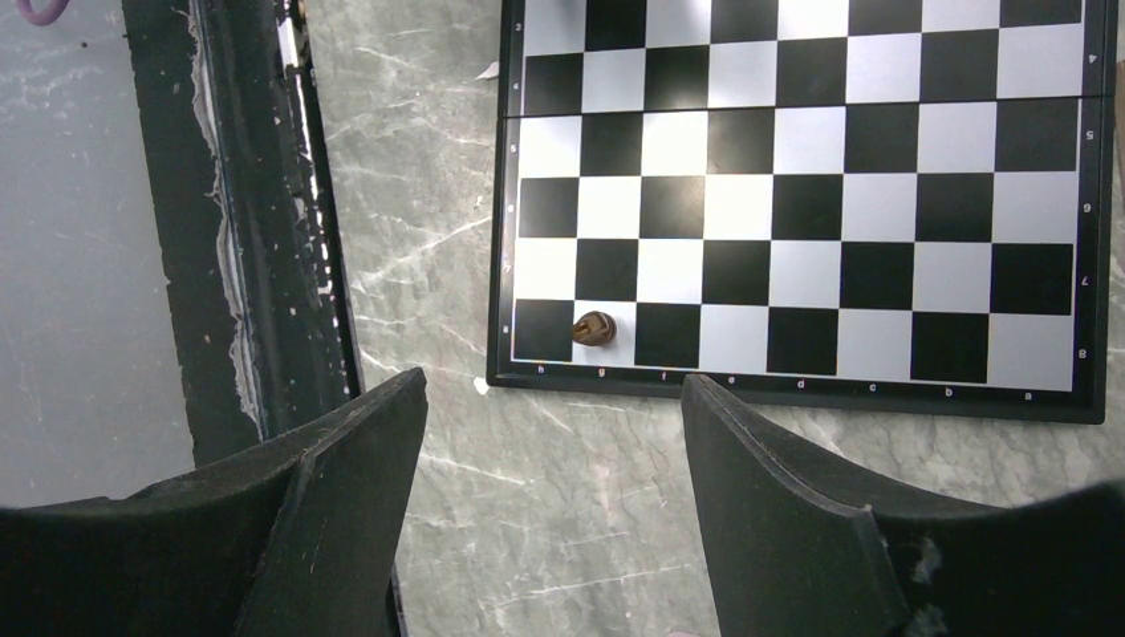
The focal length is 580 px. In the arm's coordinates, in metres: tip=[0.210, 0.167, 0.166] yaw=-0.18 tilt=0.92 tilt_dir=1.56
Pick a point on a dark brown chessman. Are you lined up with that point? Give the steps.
Dark brown chessman: at (596, 328)
Going straight down, the gripper lands at: (624, 361)
Error right in the image ≈ -0.008 m
Error up in the image ≈ 0.016 m
Image right, in the arm's axes = (cos(yaw), sin(yaw)) = (cos(-0.18), sin(-0.18)) = (0.984, -0.179)
Image up, in the arm's axes = (-sin(yaw), cos(yaw)) = (0.179, 0.984)
Move = error right × image right + error up × image up = -0.008 × (0.984, -0.179) + 0.016 × (0.179, 0.984) = (-0.005, 0.017) m
Target = tip + move = (0.210, 0.167) + (-0.005, 0.017) = (0.205, 0.184) m
Length of the move = √((-0.005)² + 0.017²) = 0.018 m
Lined up (within 0.02 m)? 0.018 < 0.02, so yes
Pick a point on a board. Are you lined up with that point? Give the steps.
Board: at (803, 173)
Going straight down, the gripper lands at: (624, 361)
Error right in the image ≈ 0.085 m
Error up in the image ≈ 0.089 m
Image right, in the arm's axes = (cos(yaw), sin(yaw)) = (cos(-0.18), sin(-0.18)) = (0.984, -0.179)
Image up, in the arm's axes = (-sin(yaw), cos(yaw)) = (0.179, 0.984)
Move = error right × image right + error up × image up = 0.085 × (0.984, -0.179) + 0.089 × (0.179, 0.984) = (0.100, 0.072) m
Target = tip + move = (0.210, 0.167) + (0.100, 0.072) = (0.310, 0.239) m
Length of the move = √(0.100² + 0.072²) = 0.123 m
Lined up (within 0.02 m)? 0.123 ≥ 0.02, so no
